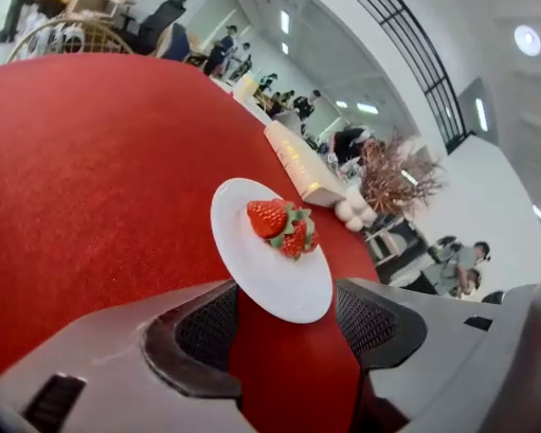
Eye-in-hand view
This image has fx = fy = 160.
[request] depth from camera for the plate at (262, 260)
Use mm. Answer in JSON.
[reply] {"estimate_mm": 113}
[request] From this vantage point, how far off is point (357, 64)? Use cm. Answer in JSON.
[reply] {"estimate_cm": 195.0}
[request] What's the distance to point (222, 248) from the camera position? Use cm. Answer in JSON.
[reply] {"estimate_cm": 11.4}
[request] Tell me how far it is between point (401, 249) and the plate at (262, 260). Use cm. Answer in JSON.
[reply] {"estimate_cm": 246.3}
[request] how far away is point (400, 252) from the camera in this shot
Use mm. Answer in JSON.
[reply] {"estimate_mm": 1746}
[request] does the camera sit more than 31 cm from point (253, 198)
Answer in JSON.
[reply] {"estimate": false}
